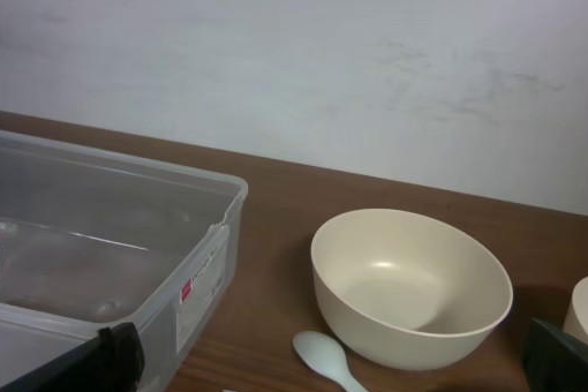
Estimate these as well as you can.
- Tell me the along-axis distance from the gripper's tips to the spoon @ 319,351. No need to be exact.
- 0.15 m
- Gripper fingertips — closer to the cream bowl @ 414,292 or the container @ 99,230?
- The cream bowl
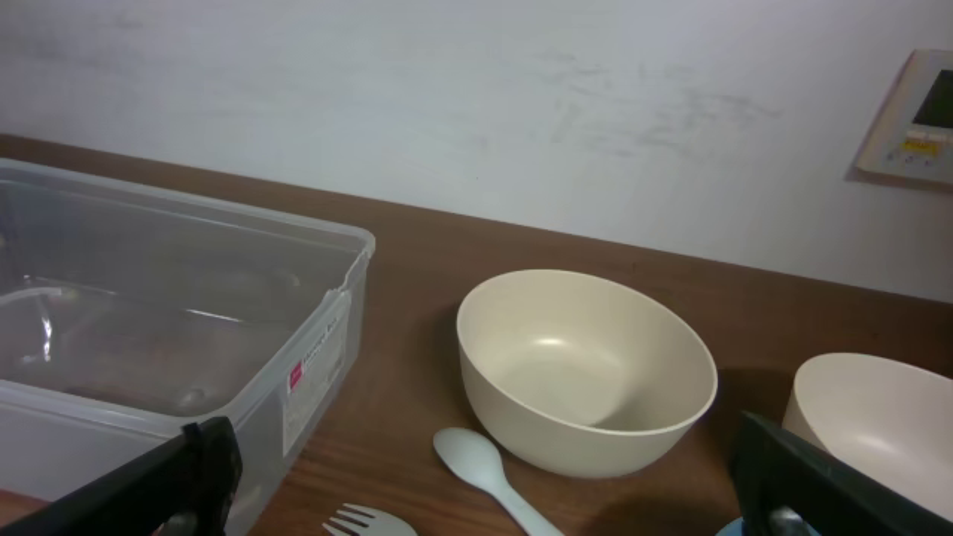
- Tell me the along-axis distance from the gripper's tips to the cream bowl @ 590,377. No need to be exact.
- 0.24 m
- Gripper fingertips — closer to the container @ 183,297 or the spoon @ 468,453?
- The spoon
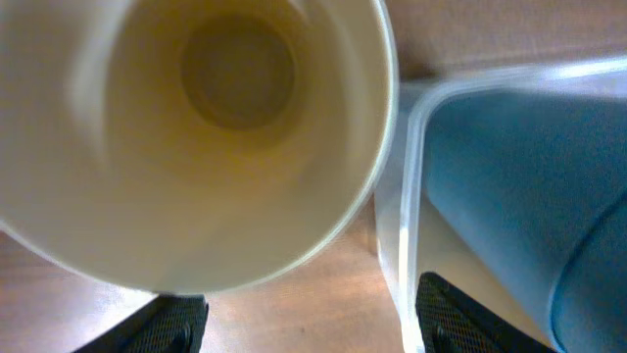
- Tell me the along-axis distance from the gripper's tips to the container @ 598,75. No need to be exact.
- 0.20 m
